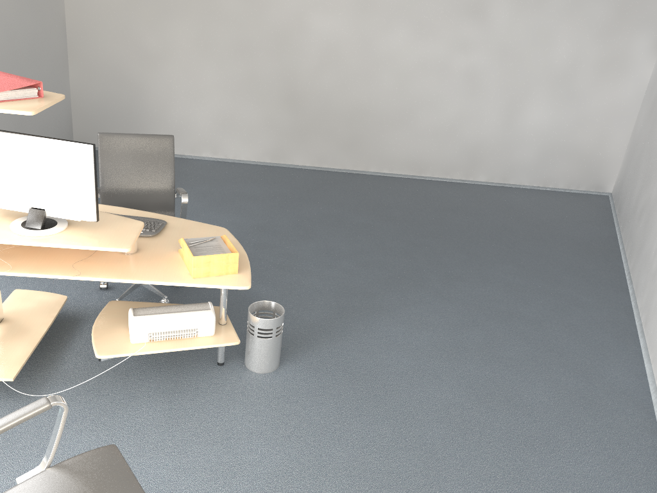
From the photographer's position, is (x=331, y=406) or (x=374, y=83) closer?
(x=331, y=406)

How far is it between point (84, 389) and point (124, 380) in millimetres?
206

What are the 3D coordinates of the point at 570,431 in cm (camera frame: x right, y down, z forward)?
(134, 103, 315)

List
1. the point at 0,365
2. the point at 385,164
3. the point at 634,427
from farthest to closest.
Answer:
the point at 385,164 > the point at 634,427 > the point at 0,365

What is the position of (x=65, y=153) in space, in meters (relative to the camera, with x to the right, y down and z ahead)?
(-1.18, -0.42, 2.55)

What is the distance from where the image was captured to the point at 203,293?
160 inches

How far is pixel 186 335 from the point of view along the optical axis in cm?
303

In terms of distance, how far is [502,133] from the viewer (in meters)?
7.26

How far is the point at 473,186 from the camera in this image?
290 inches

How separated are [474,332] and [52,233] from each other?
277 centimetres

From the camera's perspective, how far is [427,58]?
6.80 m

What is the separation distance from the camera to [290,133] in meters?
7.03

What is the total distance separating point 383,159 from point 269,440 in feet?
16.4

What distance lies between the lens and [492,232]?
5.90 m

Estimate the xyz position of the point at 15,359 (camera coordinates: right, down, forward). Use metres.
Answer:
(-1.62, 0.59, 2.95)

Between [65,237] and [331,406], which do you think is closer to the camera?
[65,237]

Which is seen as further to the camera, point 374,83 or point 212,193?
point 374,83

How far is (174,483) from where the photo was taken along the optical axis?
252cm

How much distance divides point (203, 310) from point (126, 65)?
4.57 m

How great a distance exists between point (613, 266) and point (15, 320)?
500 cm

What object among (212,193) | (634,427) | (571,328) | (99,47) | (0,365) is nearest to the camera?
(0,365)

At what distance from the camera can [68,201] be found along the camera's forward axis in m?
2.63

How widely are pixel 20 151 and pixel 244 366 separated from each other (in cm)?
164
